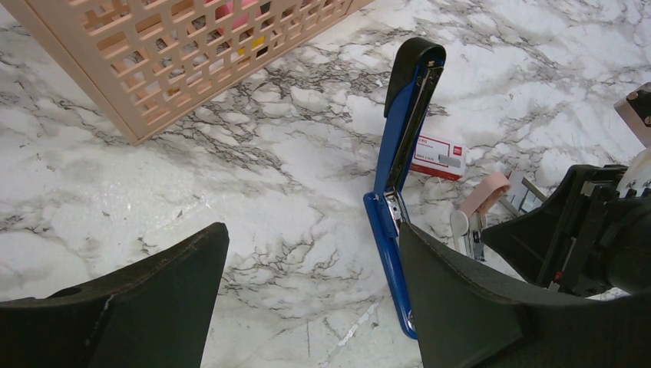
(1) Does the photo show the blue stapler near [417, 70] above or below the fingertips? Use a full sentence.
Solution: In the photo, the blue stapler near [417, 70] is above the fingertips.
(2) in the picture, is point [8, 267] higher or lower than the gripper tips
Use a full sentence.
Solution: Point [8, 267] is lower in the picture.
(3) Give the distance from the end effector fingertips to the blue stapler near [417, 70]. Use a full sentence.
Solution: The gap from the gripper tips to the blue stapler is around 137 mm.
